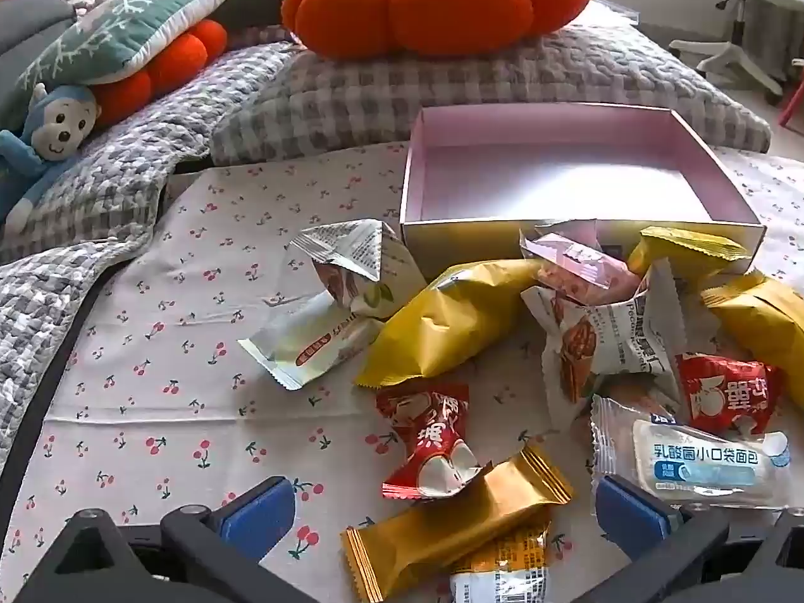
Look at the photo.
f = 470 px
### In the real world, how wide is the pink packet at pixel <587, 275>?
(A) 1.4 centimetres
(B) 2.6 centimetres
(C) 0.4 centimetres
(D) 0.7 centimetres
(B) 2.6 centimetres

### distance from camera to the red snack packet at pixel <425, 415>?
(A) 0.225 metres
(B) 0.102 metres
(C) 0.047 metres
(A) 0.225 metres

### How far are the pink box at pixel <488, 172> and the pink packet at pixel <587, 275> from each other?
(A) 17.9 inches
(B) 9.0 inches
(B) 9.0 inches

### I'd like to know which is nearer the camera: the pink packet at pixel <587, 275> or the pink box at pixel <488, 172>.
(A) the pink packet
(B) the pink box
(A) the pink packet

